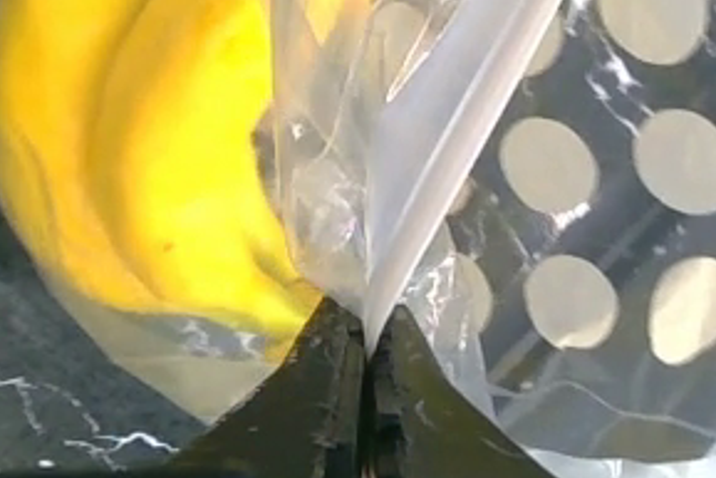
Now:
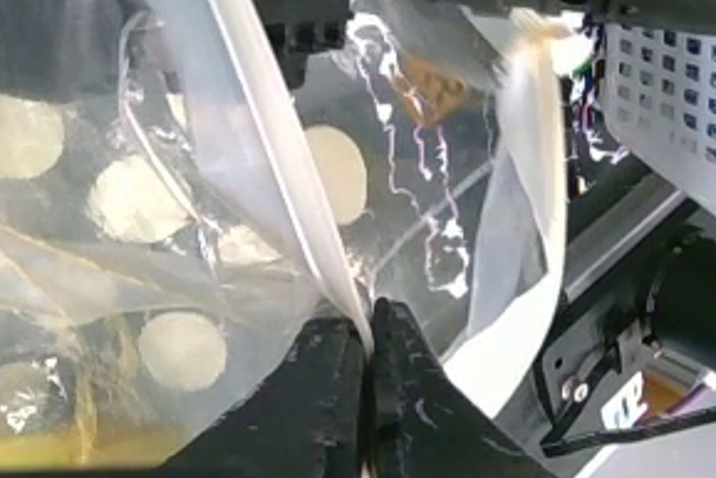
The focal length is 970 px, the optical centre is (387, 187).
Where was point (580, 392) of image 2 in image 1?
out of view
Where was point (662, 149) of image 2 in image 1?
out of view
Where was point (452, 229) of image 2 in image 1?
out of view
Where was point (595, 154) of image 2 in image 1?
out of view
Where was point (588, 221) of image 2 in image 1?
out of view
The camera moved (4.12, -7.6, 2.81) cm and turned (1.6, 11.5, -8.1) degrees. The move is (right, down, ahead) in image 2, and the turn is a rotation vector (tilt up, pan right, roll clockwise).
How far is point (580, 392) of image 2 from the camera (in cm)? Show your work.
Match in image 1: out of view, so can't triangulate
Depth by eye ≈ 48.7 cm
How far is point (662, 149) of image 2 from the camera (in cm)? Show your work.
Match in image 1: out of view, so can't triangulate
Depth by eye ≈ 40.9 cm
